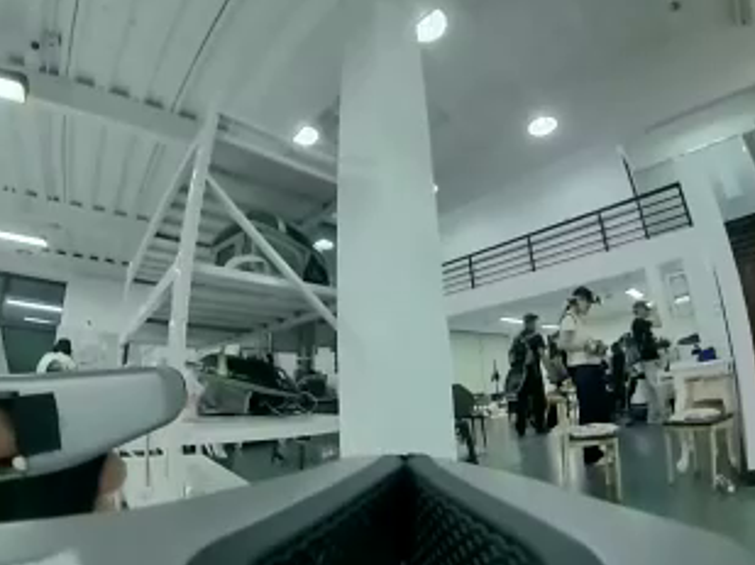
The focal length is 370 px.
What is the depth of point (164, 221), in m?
1.419
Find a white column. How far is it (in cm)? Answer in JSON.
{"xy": [397, 368], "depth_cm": 95.9}
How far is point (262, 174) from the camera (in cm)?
122.8
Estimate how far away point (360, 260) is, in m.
1.049
